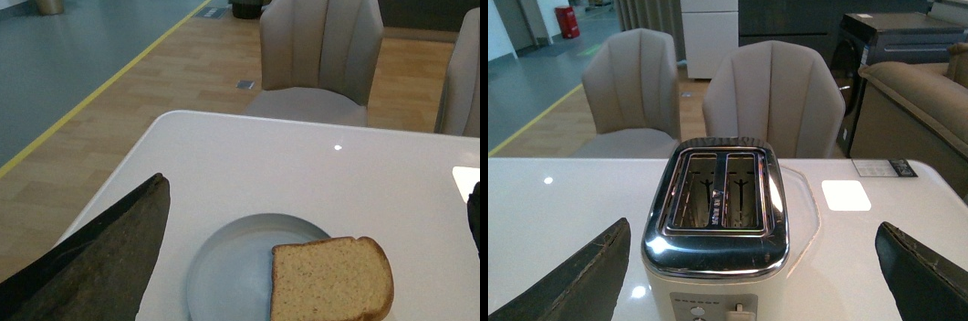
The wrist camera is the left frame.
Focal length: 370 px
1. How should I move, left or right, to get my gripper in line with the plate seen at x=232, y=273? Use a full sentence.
The lateral correction needed for the plate seen at x=232, y=273 is to the left.
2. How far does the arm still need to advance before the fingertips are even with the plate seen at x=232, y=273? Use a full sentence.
The approach depth from the fingertips to the plate seen at x=232, y=273 is about 8.5in.
